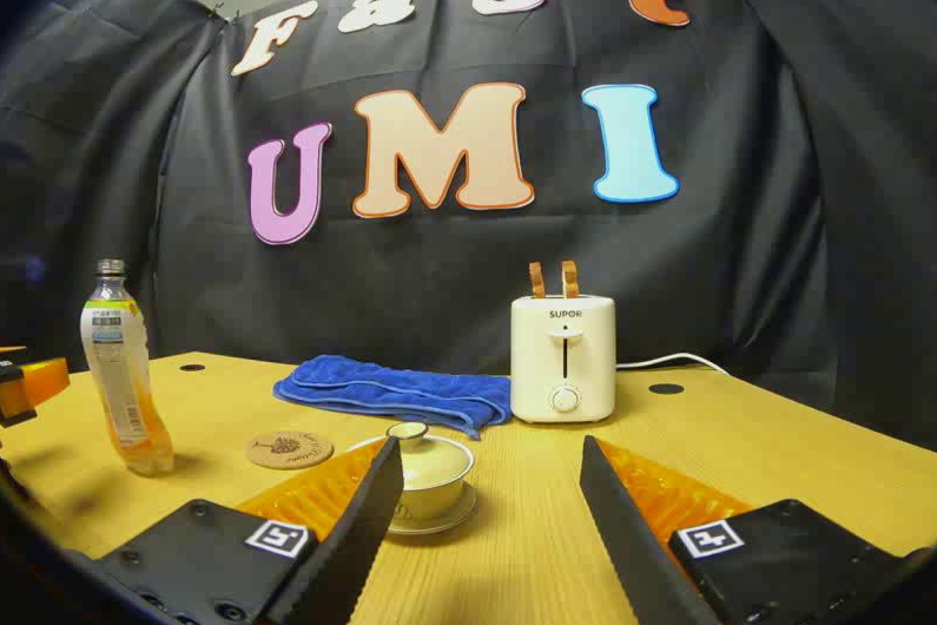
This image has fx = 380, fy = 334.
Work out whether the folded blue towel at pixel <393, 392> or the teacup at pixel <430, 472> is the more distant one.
The folded blue towel.
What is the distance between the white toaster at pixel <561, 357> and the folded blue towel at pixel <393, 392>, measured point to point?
Around 238mm.
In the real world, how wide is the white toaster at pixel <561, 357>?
Around 129mm.
